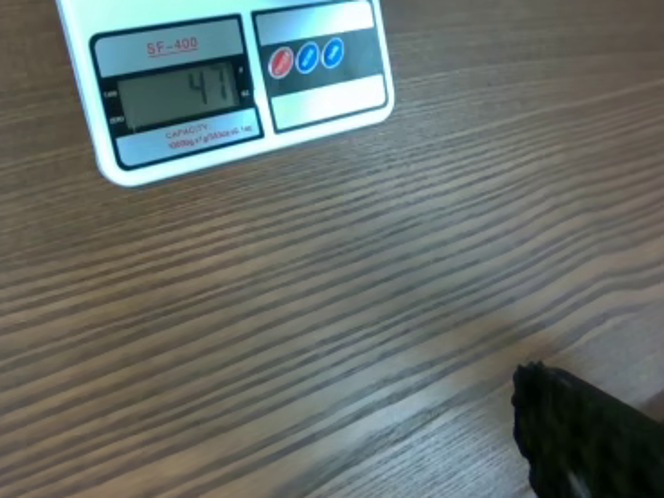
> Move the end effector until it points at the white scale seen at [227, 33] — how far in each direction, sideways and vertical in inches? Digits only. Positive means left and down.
[+0.5, -0.8]
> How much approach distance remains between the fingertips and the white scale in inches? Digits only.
7.3
